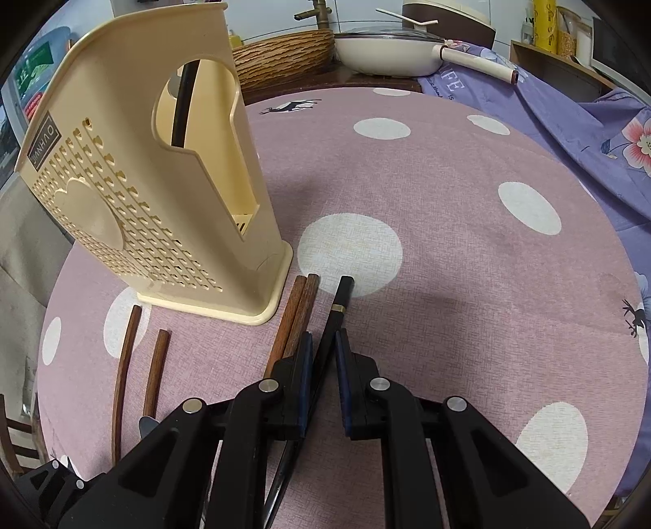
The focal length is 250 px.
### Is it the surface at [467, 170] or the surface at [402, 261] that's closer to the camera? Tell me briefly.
I'd say the surface at [402, 261].

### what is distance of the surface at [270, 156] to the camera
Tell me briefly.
Maybe 25.8 cm.

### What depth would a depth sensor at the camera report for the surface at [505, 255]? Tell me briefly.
I'd say 14.3 cm.

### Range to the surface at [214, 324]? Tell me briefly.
It's about 14.7 cm away.

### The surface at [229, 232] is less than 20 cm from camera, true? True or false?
True.

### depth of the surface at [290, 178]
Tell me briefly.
It's 22.3 cm away.

